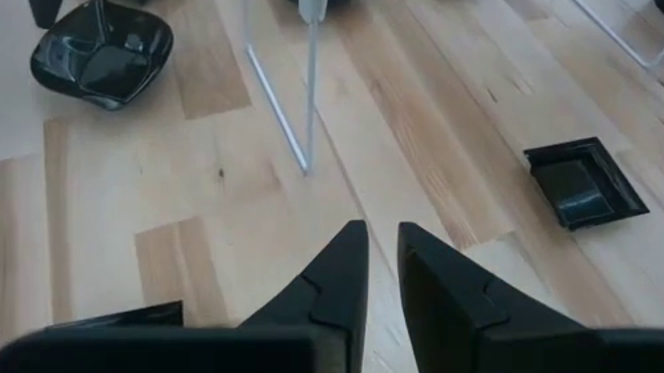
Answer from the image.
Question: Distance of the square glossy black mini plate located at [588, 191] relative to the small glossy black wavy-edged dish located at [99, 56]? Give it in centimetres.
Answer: approx 34.9 centimetres

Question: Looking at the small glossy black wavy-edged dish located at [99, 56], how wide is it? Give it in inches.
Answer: I'd estimate 3.2 inches.

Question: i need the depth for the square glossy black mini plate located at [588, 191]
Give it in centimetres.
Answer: 29.0 centimetres from the camera.

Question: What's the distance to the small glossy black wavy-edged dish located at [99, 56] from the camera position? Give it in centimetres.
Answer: Roughly 30.1 centimetres.

